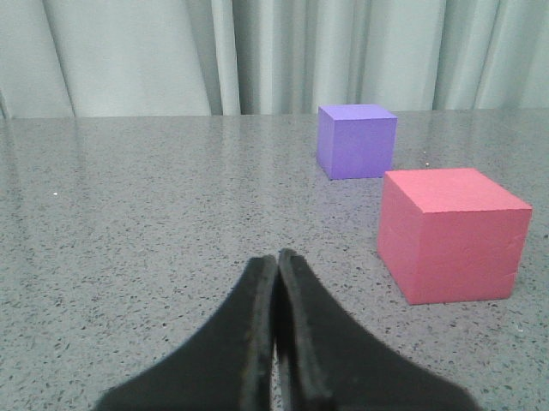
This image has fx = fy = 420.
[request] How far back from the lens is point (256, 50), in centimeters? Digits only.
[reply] 63.0
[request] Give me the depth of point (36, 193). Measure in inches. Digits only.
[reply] 14.9
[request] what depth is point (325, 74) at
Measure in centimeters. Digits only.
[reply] 63.9
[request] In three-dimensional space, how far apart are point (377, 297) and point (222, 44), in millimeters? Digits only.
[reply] 465
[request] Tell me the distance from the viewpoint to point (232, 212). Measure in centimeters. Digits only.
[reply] 34.2
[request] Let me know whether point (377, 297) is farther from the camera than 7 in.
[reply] yes
